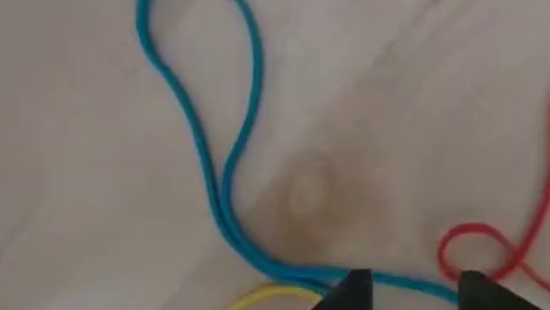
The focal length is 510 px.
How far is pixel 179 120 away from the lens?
0.148m

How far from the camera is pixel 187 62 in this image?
0.145 meters

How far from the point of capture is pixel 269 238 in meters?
0.146

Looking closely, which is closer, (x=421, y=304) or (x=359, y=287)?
(x=359, y=287)

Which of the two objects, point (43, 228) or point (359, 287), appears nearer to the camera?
point (359, 287)

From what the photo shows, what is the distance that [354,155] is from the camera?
13.8 centimetres

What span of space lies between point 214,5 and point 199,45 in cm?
1.1

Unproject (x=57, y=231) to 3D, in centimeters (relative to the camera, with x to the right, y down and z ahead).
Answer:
(-6.3, 2.3, 16.0)

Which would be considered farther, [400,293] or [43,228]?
[43,228]

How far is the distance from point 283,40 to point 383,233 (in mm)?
58

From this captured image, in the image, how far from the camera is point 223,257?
0.150 meters

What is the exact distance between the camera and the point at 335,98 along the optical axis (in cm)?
13.8

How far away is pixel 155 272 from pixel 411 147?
8.3 centimetres

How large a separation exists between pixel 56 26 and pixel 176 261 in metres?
0.072

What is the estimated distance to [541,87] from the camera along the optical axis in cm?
12.6

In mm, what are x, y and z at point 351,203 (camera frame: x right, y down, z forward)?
(21, 13, 140)

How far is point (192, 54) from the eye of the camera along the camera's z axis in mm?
145
